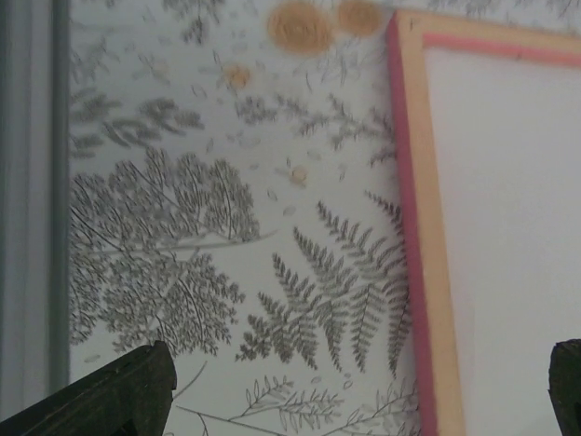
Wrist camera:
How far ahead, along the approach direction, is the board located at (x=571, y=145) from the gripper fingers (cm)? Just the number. 21.1
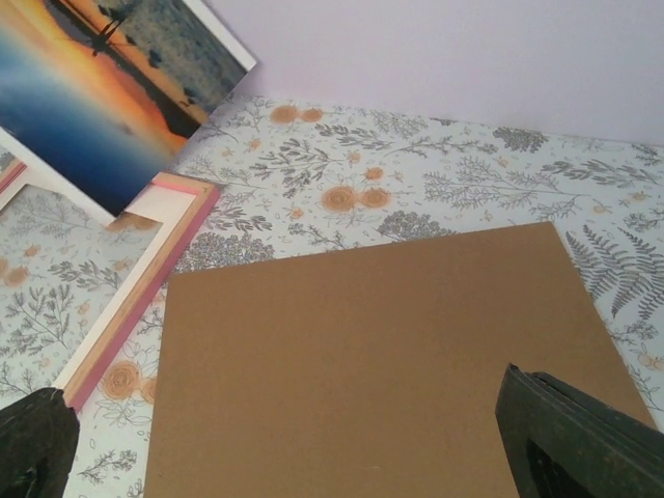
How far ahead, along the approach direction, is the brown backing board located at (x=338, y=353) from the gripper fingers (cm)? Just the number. 26.1
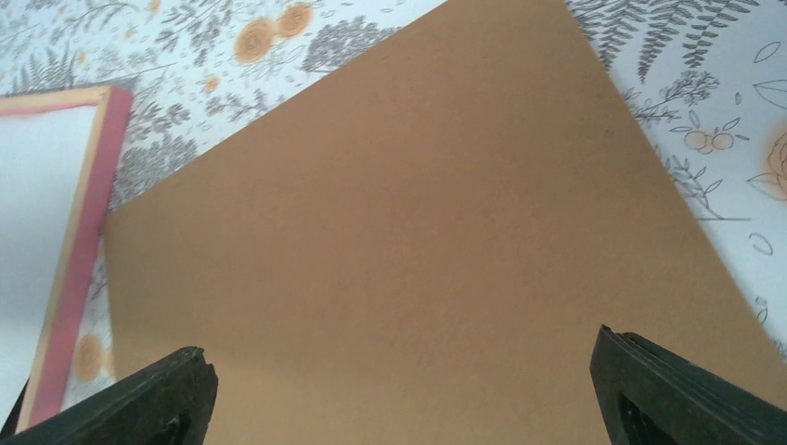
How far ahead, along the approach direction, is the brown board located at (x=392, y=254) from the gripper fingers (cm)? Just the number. 13.8
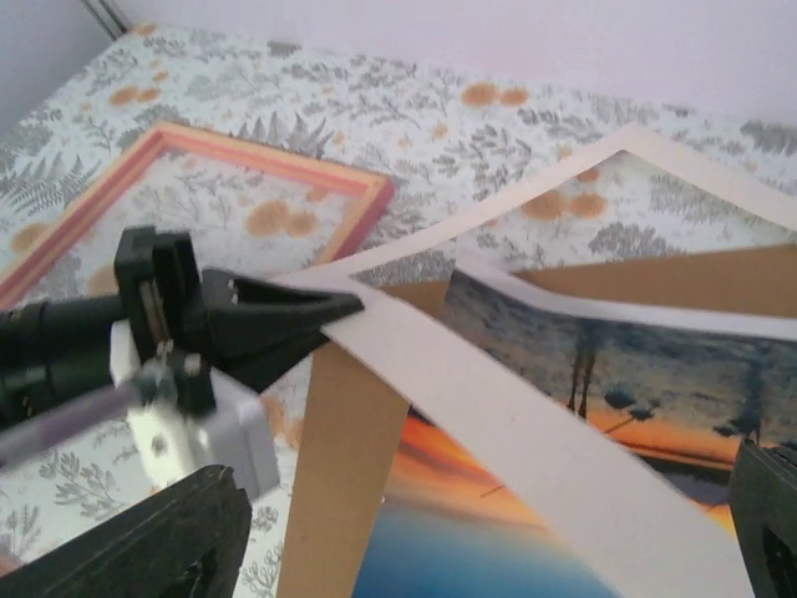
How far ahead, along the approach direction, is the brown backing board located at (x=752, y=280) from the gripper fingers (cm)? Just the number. 32.1
